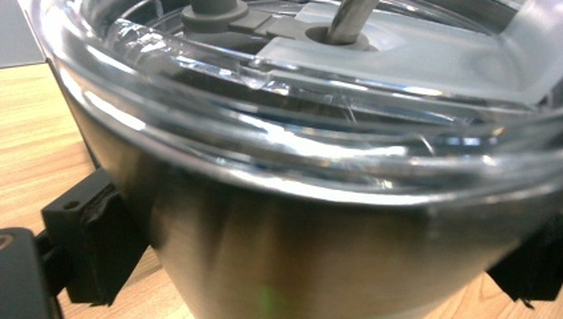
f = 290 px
The depth at point (79, 134) is 0.283 m.
Of the two, point (4, 214) and point (1, 160), the farther is point (1, 160).
Relative to the camera, point (21, 99) sits at a depth of 0.313 m.
From point (21, 99) to point (55, 180) it is 0.144 m.
The straight-line distance between point (79, 134) and point (12, 178) is 0.065 m.
